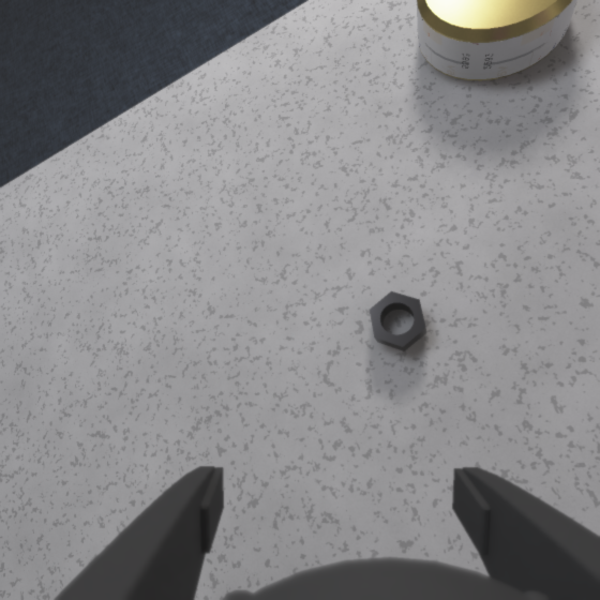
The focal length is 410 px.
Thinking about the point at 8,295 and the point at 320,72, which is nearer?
the point at 320,72

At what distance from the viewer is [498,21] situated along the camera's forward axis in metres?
0.21

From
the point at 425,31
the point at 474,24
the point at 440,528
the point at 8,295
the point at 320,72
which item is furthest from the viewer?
the point at 8,295

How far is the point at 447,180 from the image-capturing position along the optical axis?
0.23 metres

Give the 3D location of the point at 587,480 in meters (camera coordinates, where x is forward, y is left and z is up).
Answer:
(0.175, -0.123, -0.078)

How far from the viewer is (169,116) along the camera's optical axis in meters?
0.32

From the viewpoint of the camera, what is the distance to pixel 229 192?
0.910ft

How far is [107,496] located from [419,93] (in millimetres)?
308

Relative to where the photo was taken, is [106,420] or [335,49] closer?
[106,420]

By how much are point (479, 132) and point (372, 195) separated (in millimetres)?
70

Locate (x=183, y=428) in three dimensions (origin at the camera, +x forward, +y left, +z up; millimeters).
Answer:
(238, 68, -75)

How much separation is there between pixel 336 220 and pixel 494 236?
8.7 cm

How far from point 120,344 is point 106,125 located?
18.9 centimetres

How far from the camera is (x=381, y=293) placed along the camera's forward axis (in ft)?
0.74

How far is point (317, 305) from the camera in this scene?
235 mm

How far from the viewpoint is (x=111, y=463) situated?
24.6 cm

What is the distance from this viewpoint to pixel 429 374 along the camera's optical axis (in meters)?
0.21
